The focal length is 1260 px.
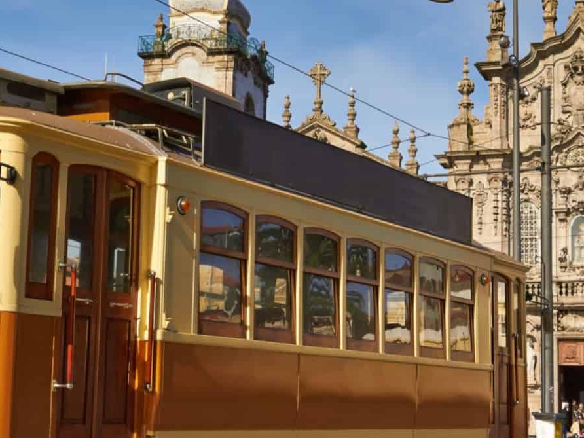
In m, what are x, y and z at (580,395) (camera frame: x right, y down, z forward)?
(11.24, 6.85, 49.23)

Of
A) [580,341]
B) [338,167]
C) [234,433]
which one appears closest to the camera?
[234,433]

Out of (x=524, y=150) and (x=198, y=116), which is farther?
(x=524, y=150)

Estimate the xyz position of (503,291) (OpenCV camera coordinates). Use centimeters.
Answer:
(269, 91, 1604)

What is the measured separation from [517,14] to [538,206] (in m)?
29.1

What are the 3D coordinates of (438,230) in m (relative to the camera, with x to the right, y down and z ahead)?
(1.67, 0.13, 14.35)

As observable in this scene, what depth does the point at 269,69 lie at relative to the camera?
60.9 m

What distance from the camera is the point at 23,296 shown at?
8.81 meters

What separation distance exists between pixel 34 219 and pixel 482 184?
143ft

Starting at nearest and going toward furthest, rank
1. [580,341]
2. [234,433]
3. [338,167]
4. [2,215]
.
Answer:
[2,215]
[234,433]
[338,167]
[580,341]

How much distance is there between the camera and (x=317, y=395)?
11.6 metres

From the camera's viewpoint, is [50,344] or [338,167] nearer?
[50,344]

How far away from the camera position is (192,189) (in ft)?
33.4

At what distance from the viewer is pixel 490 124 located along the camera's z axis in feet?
171

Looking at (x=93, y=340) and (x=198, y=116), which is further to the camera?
(x=198, y=116)

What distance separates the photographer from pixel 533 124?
5141 centimetres

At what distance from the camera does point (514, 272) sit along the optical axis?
1632cm

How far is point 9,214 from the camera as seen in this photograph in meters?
8.85

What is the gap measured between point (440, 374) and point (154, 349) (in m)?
5.07

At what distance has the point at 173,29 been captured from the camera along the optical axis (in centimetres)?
5803

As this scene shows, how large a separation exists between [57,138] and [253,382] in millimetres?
2868

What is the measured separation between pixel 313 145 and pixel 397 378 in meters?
2.65

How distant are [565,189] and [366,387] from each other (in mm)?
39613
